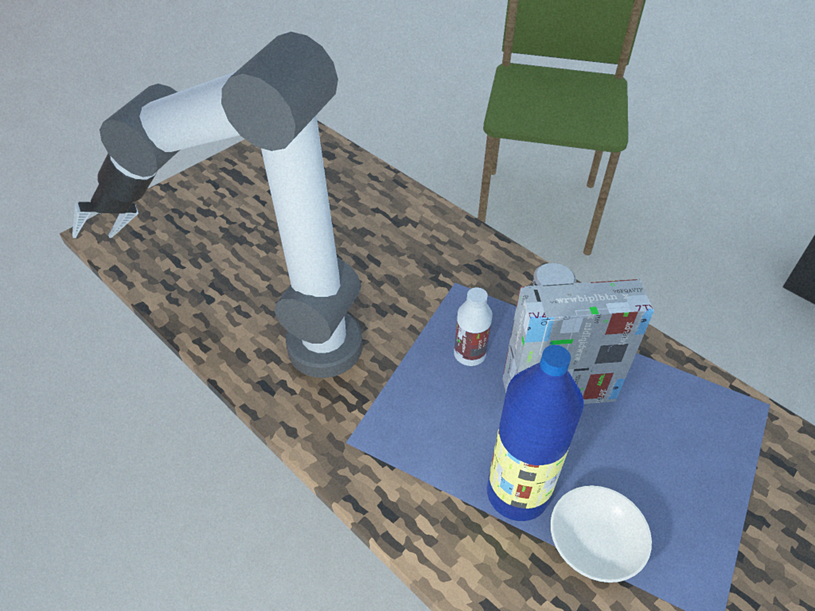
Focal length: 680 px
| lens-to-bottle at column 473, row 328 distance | 1028 millimetres. |
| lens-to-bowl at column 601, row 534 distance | 909 millimetres. |
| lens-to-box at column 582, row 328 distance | 907 millimetres. |
